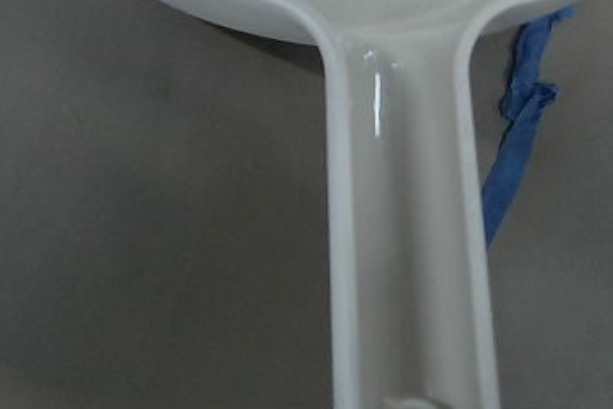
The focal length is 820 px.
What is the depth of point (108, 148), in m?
0.243
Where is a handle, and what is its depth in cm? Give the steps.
Location: (411, 309)
Opposite edges: (333, 324), (489, 312)
Size in the image = √((489 - 333)² + (324 - 312)²) = 156 px
Real size ≈ 2.8 cm
Distance = focal length × real size / size in the image = 820 × 2.8 / 156 = 14.7 cm
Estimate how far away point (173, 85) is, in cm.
24.6
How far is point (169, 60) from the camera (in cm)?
24.6
